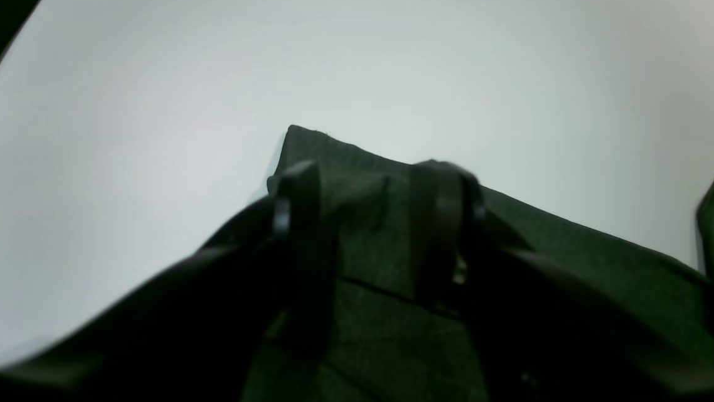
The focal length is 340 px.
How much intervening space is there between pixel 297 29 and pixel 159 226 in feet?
0.44

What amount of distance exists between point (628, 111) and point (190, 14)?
0.30 meters

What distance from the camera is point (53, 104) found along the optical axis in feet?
0.55

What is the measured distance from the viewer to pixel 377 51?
0.21 meters

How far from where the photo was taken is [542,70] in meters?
0.23

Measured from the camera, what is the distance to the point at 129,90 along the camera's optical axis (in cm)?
17.6

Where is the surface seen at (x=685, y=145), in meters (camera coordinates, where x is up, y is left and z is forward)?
(0.043, -0.254, 0.243)

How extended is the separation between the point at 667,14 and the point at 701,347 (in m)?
0.28

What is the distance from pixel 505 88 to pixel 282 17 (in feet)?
0.49

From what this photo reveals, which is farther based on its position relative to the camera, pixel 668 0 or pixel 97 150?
pixel 668 0

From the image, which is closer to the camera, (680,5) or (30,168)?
(30,168)

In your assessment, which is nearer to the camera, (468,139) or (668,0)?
(468,139)

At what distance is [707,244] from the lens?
220 millimetres

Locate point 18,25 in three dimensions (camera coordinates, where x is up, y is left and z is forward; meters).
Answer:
(0.086, 0.165, 0.174)

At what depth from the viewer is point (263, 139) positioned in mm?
183

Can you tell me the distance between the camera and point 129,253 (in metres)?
0.16

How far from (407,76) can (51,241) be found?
19.8 centimetres

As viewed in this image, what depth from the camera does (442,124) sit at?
0.21m

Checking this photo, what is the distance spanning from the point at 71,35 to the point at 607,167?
325 mm

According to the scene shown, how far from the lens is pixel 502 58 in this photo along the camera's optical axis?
0.23m

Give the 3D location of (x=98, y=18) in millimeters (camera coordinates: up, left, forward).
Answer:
(94, 133, 183)
